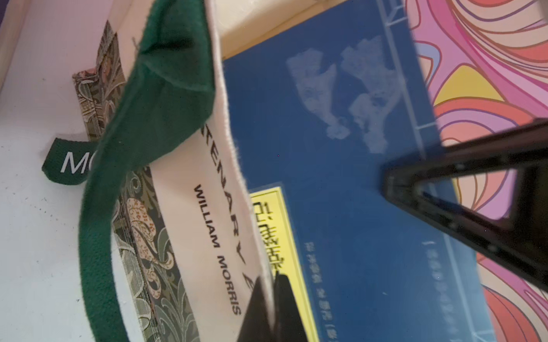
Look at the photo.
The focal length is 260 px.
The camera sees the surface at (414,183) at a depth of 13.3 cm.
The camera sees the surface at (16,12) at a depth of 20.1 cm.
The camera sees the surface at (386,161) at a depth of 14.0 cm.
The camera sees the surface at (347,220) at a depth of 15.2 cm.
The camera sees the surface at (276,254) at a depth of 16.9 cm.
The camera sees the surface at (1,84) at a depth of 20.1 cm.
